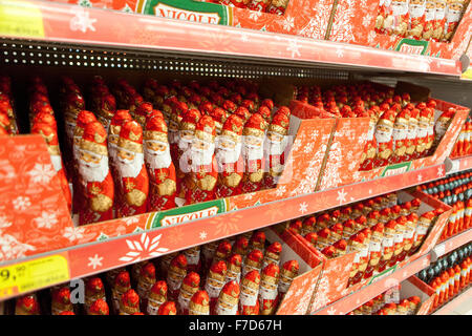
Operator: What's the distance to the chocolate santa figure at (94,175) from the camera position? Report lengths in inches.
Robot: 24.8 in
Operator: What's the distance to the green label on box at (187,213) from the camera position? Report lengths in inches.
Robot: 26.4 in
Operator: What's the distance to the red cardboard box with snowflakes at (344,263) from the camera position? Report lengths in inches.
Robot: 35.7 in
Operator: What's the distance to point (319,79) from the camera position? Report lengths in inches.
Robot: 50.1 in
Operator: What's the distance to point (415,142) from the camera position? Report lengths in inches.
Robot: 41.3 in
